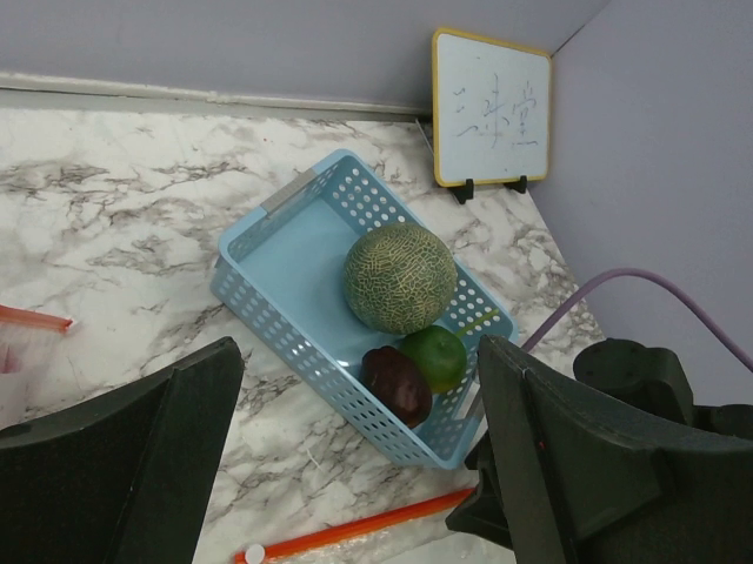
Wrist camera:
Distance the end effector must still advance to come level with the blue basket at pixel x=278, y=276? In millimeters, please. 245 millimeters ahead.
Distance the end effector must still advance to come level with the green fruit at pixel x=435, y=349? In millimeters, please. 184 millimeters ahead.
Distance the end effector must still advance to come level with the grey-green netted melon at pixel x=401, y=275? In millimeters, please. 210 millimeters ahead.
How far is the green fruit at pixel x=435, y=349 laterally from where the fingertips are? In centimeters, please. I'd say 6.8 centimeters to the right.
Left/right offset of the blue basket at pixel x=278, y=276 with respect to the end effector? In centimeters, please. For the blue basket at pixel x=278, y=276: 10.0 centimeters to the left.
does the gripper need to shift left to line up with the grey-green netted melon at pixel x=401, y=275 No.
